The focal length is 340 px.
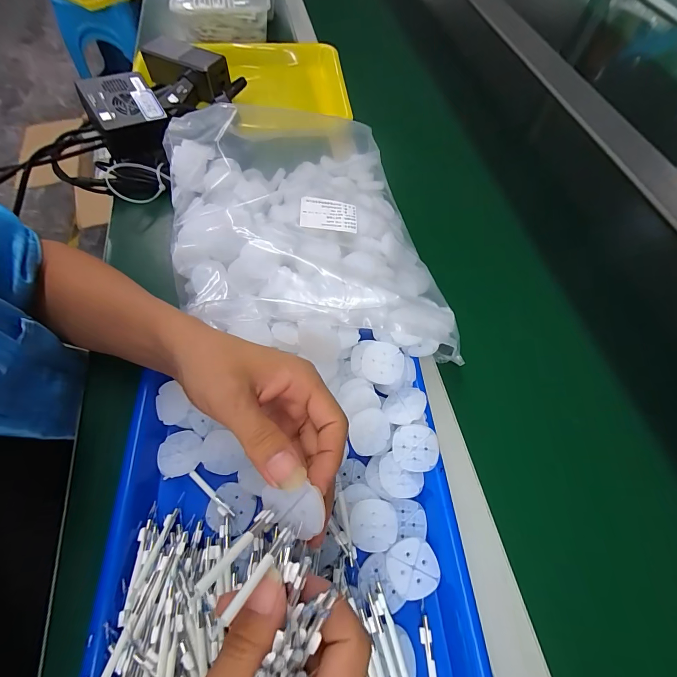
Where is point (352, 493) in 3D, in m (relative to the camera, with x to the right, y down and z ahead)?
(0.011, 0.121, 0.267)

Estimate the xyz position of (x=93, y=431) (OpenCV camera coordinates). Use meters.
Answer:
(-0.227, 0.086, 0.318)

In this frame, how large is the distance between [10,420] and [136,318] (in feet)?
0.33

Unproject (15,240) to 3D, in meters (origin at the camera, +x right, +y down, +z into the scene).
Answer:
(-0.247, -0.075, 0.261)

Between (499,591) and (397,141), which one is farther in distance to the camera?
(397,141)

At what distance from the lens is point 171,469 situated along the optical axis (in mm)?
281

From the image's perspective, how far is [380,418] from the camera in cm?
27.8

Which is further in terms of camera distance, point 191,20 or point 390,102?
point 390,102

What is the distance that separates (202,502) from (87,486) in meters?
0.13

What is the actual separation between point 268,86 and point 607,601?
3.294ft

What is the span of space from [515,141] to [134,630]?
1692 millimetres

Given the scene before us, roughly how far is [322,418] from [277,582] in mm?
82

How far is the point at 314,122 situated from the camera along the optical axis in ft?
1.42

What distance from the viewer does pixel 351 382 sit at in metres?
0.28

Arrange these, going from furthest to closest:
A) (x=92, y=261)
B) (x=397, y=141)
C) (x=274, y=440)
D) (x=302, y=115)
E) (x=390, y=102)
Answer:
(x=397, y=141), (x=390, y=102), (x=302, y=115), (x=92, y=261), (x=274, y=440)

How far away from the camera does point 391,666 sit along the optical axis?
0.739 feet

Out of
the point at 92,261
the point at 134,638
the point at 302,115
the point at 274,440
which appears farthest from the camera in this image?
the point at 302,115

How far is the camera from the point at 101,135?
415 mm

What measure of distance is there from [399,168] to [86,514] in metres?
1.50

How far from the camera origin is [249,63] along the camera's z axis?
24.93 inches

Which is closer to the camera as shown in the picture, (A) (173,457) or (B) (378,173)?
(A) (173,457)

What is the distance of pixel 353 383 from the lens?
284 mm

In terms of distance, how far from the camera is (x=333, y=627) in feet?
0.50
